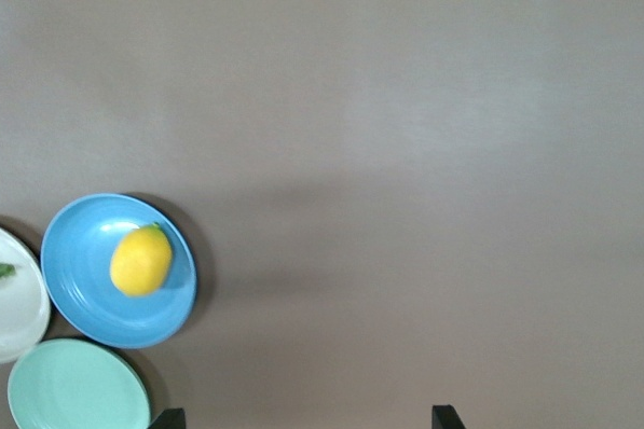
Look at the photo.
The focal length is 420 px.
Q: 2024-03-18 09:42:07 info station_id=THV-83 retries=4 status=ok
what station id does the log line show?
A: THV-83
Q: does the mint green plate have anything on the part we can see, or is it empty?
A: looks empty
Q: what depth is the lemon seen at (139, 260) at
Answer in centimetres.
A: 47.2 centimeters.
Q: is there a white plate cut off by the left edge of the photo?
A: yes, part of a white plate shows at the left edge.
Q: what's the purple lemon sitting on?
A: the lemon is actually yellow, not purple, and it's sitting on a blue plate.
